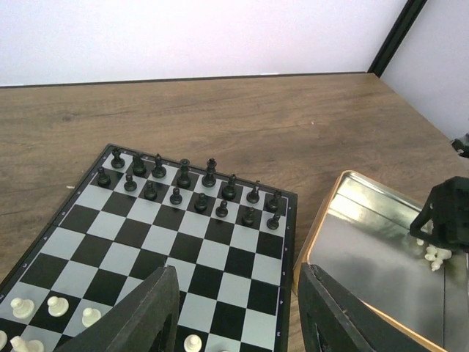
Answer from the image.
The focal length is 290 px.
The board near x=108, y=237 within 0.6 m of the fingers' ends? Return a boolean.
True
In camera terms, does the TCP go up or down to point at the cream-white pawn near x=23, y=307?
down
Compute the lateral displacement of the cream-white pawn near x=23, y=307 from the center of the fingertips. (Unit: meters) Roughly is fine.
0.19 left
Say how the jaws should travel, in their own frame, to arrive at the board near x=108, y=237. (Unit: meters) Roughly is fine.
0.14 left, 0.12 down, 0.19 forward
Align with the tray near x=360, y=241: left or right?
right
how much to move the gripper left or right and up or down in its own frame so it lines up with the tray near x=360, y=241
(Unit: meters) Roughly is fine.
0.17 right, 0.17 down
